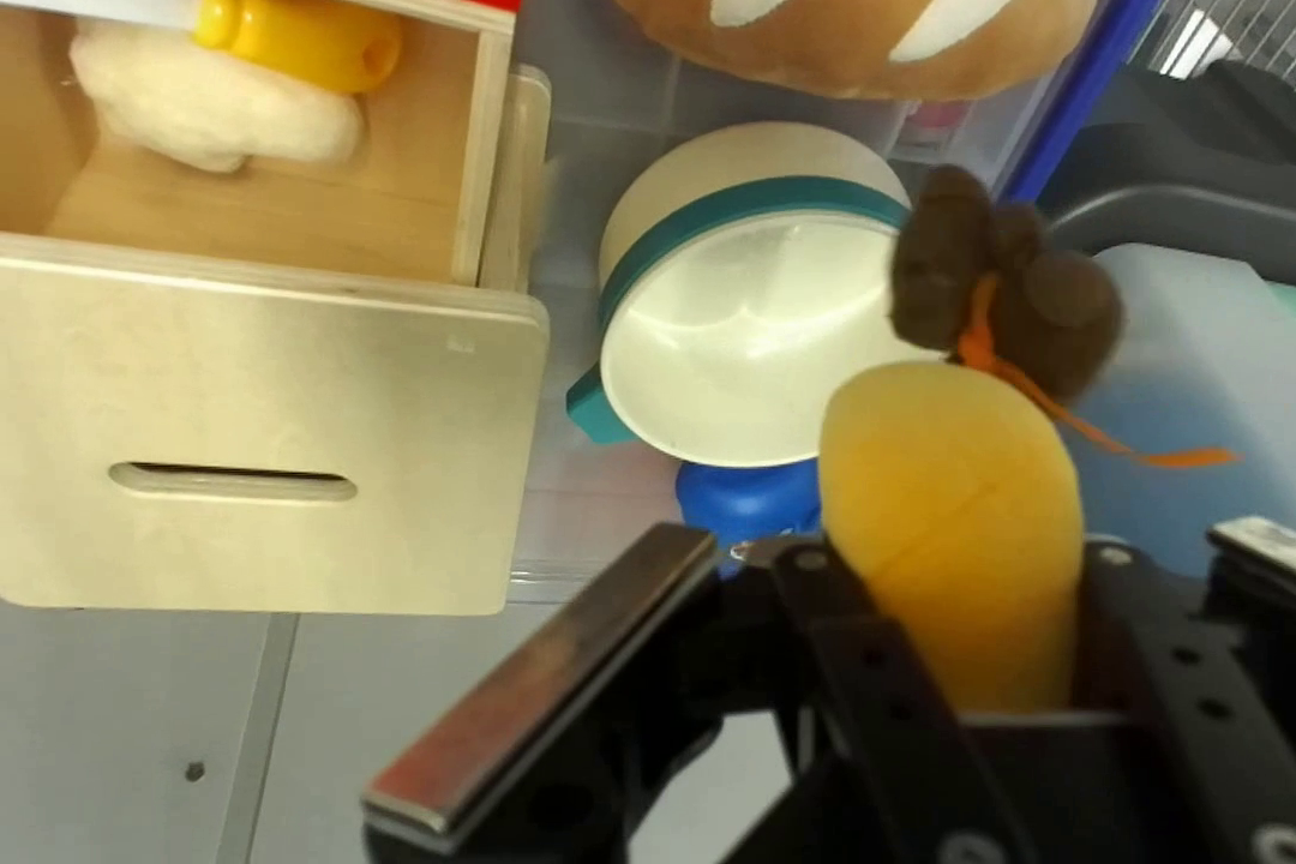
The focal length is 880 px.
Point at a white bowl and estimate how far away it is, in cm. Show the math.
Pixel: (730, 349)
Edge pixels: (733, 466), (808, 126)
Size in pixels = √((808 − 733)² + (466 − 126)²) = 348 px
Actual size ≈ 13.1 cm
Distance from the camera = focal length × actual size / size in pixels = 880 × 13.1 / 348 = 33.1 cm
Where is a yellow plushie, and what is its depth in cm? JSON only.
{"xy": [952, 479], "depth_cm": 13.4}
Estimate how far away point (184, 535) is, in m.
0.254
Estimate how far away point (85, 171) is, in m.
0.249
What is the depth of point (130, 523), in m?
0.247
